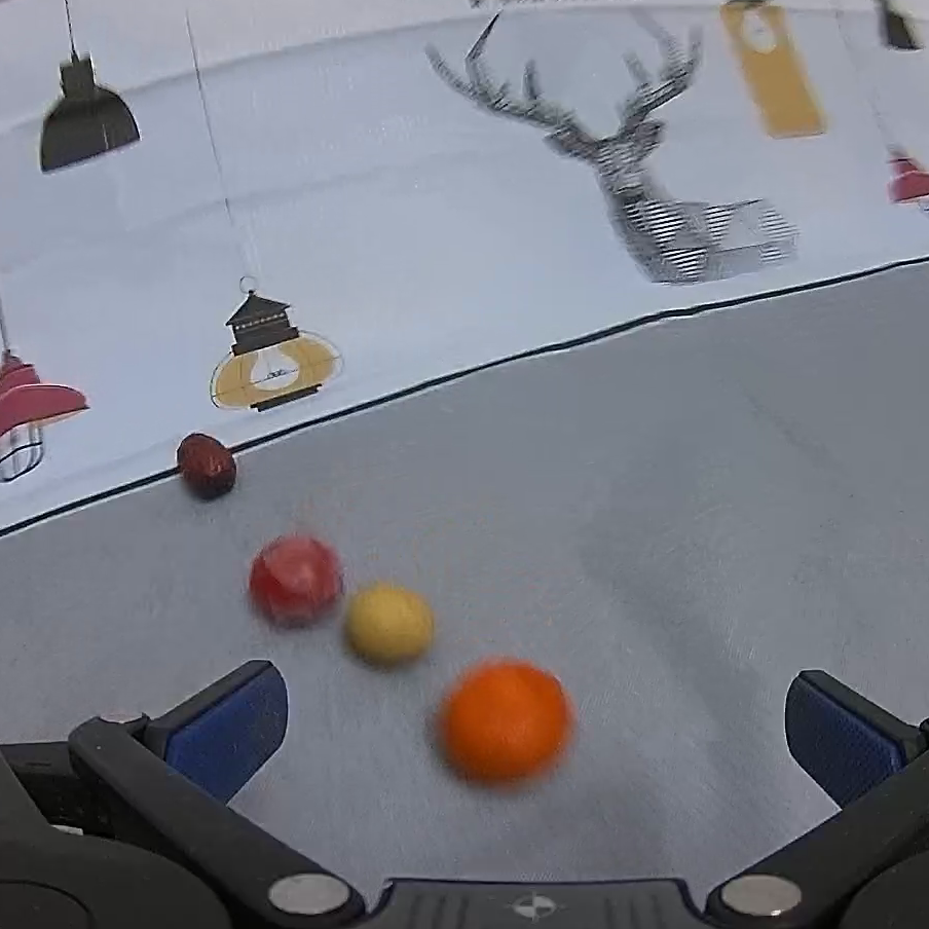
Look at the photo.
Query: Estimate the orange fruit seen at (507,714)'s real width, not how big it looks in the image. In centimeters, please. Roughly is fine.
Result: 4 centimeters or so.
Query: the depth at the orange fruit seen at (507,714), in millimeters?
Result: 203 millimeters, roughly.
